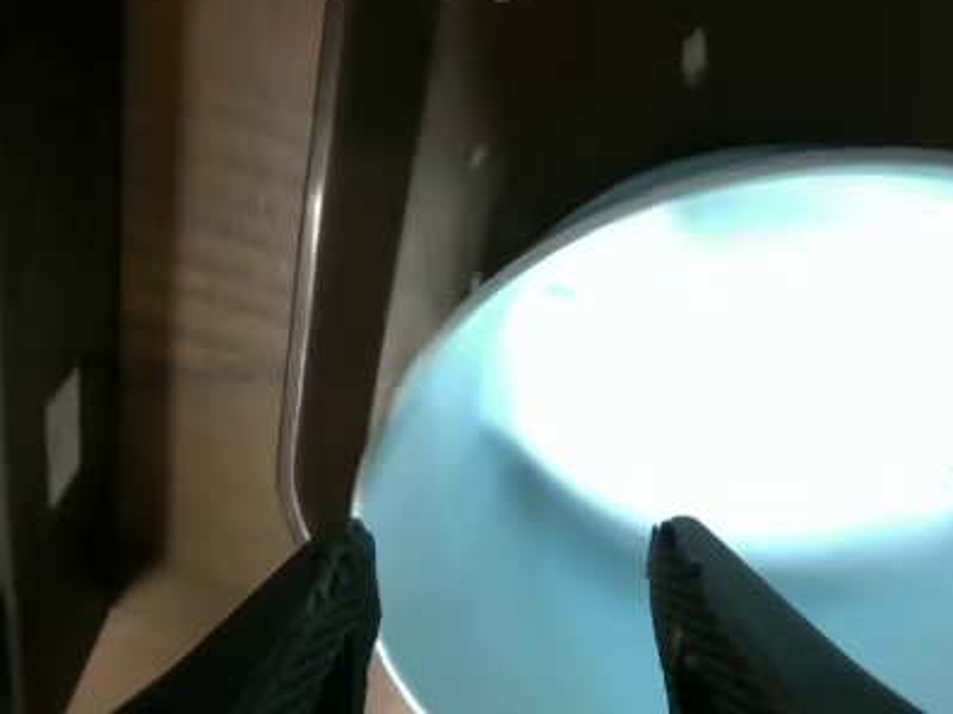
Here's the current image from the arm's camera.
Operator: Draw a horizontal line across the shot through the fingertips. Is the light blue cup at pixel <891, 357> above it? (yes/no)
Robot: Yes
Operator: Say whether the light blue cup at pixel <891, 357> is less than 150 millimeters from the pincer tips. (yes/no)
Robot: Yes
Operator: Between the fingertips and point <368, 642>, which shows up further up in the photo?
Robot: The fingertips
